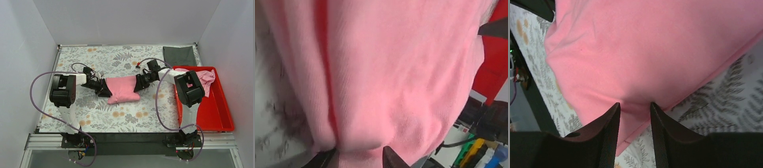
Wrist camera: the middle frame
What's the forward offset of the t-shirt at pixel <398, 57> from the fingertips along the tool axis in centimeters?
1.3
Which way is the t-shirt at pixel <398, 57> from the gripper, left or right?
right
